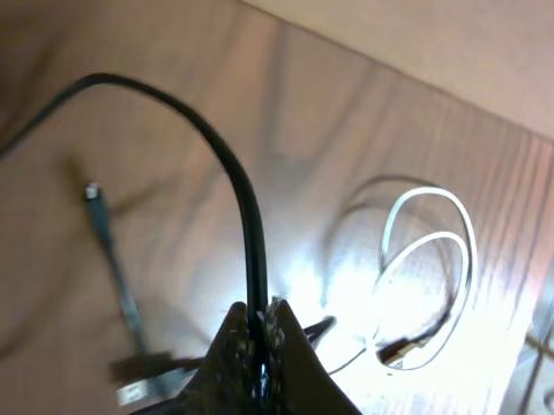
estimated depth of the spot at (320, 205): 9.1 inches.
depth to the spot at (249, 47): 8.0 inches.
the spot at (399, 140) depth estimate: 9.6 inches.
depth to the spot at (287, 148): 8.6 inches.
